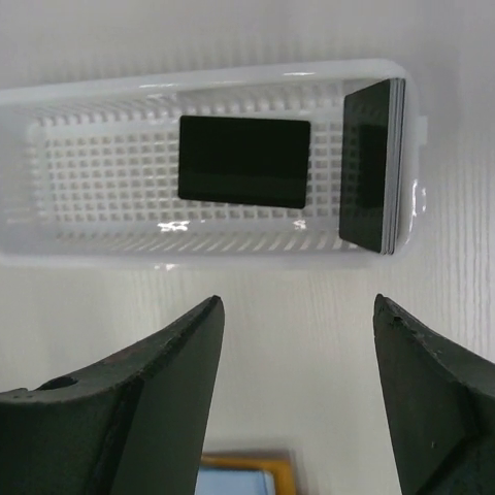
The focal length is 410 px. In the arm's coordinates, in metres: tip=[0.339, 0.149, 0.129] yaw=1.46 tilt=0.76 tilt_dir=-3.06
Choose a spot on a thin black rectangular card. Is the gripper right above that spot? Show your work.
Thin black rectangular card: at (238, 160)
Spot straight below the gripper: (329, 262)
Gap right in the picture ≈ -0.060 m
Gap up in the picture ≈ 0.063 m
Picture right, in the arm's axes = (cos(yaw), sin(yaw)) = (cos(1.46), sin(1.46)) = (0.111, 0.994)
Picture up, in the arm's axes = (-sin(yaw), cos(yaw)) = (-0.994, 0.111)
Move = gap right × picture right + gap up × picture up = -0.060 × (0.111, 0.994) + 0.063 × (-0.994, 0.111) = (-0.069, -0.053) m
New position = tip + move = (0.339, 0.149) + (-0.069, -0.053) = (0.270, 0.096) m
Length of the move = √((-0.069)² + (-0.053)²) = 0.087 m
Lined up (within 0.02 m)? 0.087 ≥ 0.02, so no
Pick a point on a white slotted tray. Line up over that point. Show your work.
White slotted tray: at (77, 159)
Spot straight below the gripper: (329, 262)
Gap right in the picture ≈ -0.176 m
Gap up in the picture ≈ 0.064 m
Picture right, in the arm's axes = (cos(yaw), sin(yaw)) = (cos(1.46), sin(1.46)) = (0.111, 0.994)
Picture up, in the arm's axes = (-sin(yaw), cos(yaw)) = (-0.994, 0.111)
Move = gap right × picture right + gap up × picture up = -0.176 × (0.111, 0.994) + 0.064 × (-0.994, 0.111) = (-0.083, -0.168) m
New position = tip + move = (0.339, 0.149) + (-0.083, -0.168) = (0.256, -0.019) m
Length of the move = √((-0.083)² + (-0.168)²) = 0.187 m
Lined up to begin with (within 0.02 m)? 0.187 ≥ 0.02, so no
